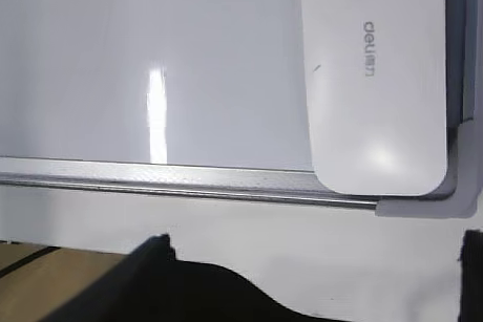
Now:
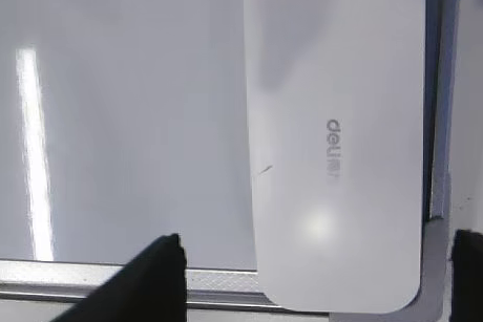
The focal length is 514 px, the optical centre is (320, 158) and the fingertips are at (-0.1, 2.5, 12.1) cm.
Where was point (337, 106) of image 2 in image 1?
[372, 10]
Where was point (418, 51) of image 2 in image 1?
out of view
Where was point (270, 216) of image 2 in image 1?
[320, 108]
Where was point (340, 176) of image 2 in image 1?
[376, 71]
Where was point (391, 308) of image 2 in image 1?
[423, 191]
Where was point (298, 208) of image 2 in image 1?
[342, 101]
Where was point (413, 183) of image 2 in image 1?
[437, 73]
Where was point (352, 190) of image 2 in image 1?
[386, 85]
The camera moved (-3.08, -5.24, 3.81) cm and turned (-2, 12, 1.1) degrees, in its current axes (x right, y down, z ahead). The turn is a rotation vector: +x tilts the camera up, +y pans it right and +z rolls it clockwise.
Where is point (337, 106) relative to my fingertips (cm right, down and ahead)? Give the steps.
In image 1: (372, 10)
Lens distortion: small
Without the rotation = (372, 10) rotated by (2, -12, -1.1) degrees = (261, -10)
Shift in y = -10 − 106 = -116 px
Pixels from centre = -10 − 158 = -168 px
Depth = (focal length × move down − pixels from centre × move ahead) ÷ shift = (514 × (-5.24) − (-168) × 3.81) ÷ (-116) = (-2693.36 − (-640.08)) ÷ (-116) = -2053.28 ÷ (-116) = 17.7 cm
Right of the camera = (x − centre x) × depth ÷ focal length = (337 − 320) × 17.7 ÷ 514 = 0.6 cm
Down from the camera = (y − centre y) × depth ÷ focal length = (106 − 158) × 17.7 ÷ 514 = -1.8 cm
From the fingertips = (right, down, depth) − fingertips = (0.6, -1.8, 17.7) − (-0.1, 2.5, 12.1) = (0.7, -4.3, 5.6) cm
Between the fingers? no
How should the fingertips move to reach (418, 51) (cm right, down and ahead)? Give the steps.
In image 1: out of view, so can't triangulate
Estimated depth ≈ 17.6 cm
Right of the camera = (x − centre x) × depth ÷ focal length = (418 − 320) × 17.6 ÷ 514 = 3.4 cm
Down from the camera = (y − centre y) × depth ÷ focal length = (51 − 158) × 17.6 ÷ 514 = -3.7 cm
From the fingertips = (right, down, depth) − fingertips = (3.4, -3.7, 17.6) − (-0.1, 2.5, 12.1) = (3.5, -6.2, 5.5) cm
Between the fingers? no
